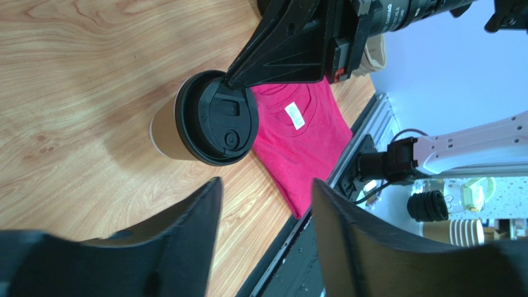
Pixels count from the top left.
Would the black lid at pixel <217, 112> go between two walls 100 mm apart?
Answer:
yes
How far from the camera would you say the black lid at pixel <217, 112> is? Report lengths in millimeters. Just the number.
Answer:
233
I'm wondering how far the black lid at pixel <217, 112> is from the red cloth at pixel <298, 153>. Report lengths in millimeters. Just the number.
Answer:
240
